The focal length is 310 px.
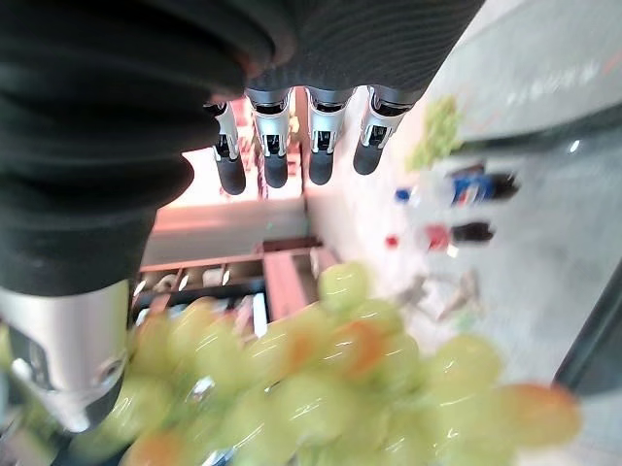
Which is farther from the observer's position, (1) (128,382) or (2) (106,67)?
(1) (128,382)

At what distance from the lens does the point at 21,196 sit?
4.5cm

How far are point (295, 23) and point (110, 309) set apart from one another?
0.07 metres

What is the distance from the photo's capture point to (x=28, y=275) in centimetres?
5.3

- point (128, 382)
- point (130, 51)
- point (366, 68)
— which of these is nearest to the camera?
point (130, 51)

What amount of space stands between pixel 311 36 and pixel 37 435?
0.22 m

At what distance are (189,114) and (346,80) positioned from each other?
0.191 ft

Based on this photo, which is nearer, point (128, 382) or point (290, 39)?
point (290, 39)

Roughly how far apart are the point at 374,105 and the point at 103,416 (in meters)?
0.15

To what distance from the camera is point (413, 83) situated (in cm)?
10.1

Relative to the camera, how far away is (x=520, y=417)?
81 millimetres

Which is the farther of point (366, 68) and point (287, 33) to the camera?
point (366, 68)

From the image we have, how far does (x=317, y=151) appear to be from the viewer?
0.584 ft

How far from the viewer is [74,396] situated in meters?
0.07

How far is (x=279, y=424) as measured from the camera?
0.11m

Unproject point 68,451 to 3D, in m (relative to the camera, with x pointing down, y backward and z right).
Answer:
(0.107, -0.162, -0.121)

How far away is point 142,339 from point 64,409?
5.8cm

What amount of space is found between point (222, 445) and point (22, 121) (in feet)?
0.41

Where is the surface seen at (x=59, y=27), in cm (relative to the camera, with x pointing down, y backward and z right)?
(-2.9, -3.9, -3.1)

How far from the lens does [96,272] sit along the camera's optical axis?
0.192 ft

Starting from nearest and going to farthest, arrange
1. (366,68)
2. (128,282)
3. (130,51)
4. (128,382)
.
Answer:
(130,51) → (128,282) → (366,68) → (128,382)

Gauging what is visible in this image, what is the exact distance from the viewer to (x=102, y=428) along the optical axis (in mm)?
123

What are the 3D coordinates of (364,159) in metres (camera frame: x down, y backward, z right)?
(-0.051, -0.176, 0.038)
